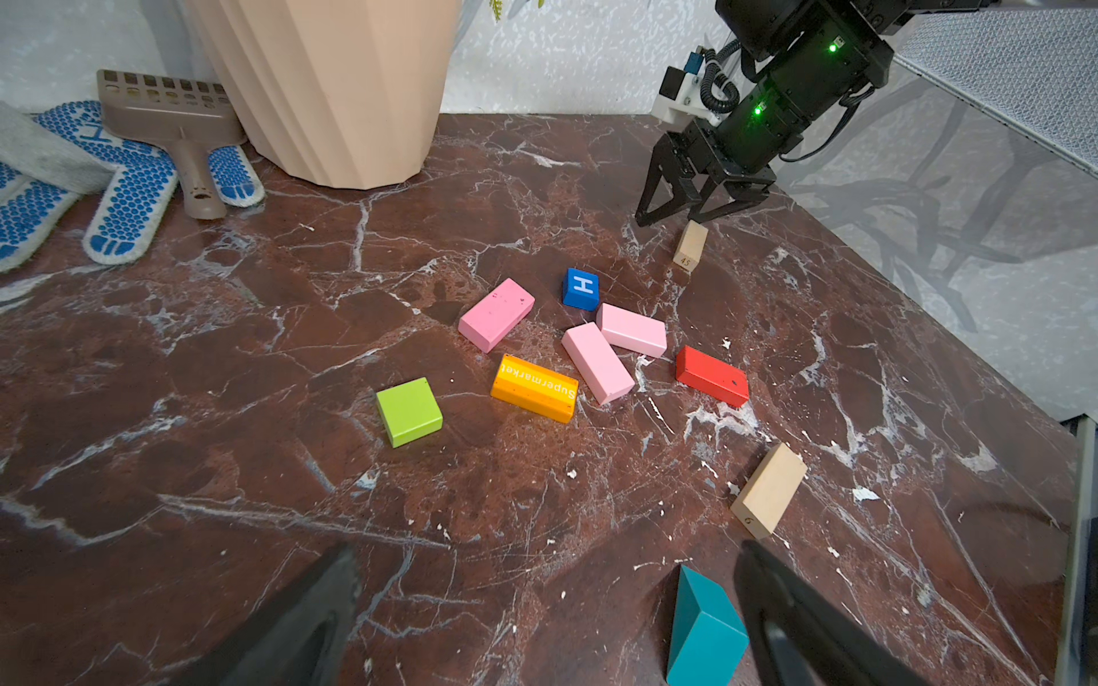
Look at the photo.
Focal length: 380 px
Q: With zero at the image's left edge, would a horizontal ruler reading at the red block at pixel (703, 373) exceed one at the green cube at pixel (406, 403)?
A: yes
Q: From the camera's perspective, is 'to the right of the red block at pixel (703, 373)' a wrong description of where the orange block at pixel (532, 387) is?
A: yes
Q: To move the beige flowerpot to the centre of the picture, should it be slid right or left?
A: right
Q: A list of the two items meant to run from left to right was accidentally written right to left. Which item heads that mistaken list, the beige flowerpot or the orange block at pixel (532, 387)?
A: the orange block
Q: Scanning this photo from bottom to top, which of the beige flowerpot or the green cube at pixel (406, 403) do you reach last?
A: the beige flowerpot
